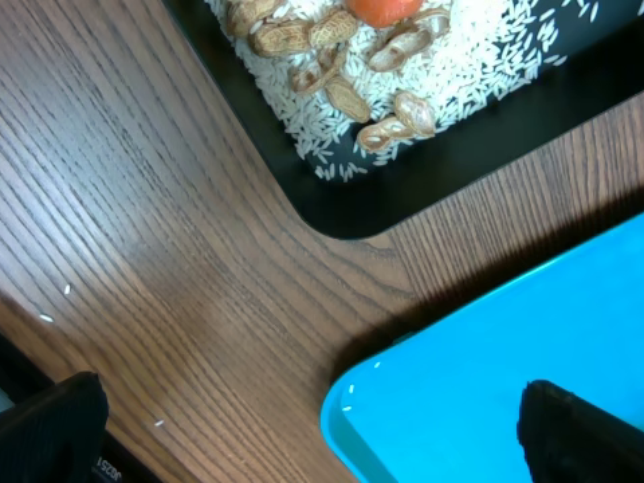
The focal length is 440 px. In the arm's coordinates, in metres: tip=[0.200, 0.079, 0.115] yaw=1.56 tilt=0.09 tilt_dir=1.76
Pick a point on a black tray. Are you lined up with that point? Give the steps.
Black tray: pixel (629, 52)
Going straight down, the gripper lands at: (290, 204)
Gap right in the picture ≈ 0.134 m
Gap up in the picture ≈ 0.068 m
Picture right, in the arm's axes = (cos(yaw), sin(yaw)) = (cos(1.56), sin(1.56)) = (0.011, 1.000)
Picture up, in the arm's axes = (-sin(yaw), cos(yaw)) = (-1.000, 0.011)
Move = gap right * picture right + gap up * picture up = 0.134 * (0.011, 1.000) + 0.068 * (-1.000, 0.011) = (-0.067, 0.135) m
Goal = tip + move = (0.200, 0.079) + (-0.067, 0.135) = (0.133, 0.214) m
Length of the move = sqrt((-0.067)^2 + 0.135^2) = 0.151 m
Lined up (within 0.02 m)? 0.151 >= 0.02, so no
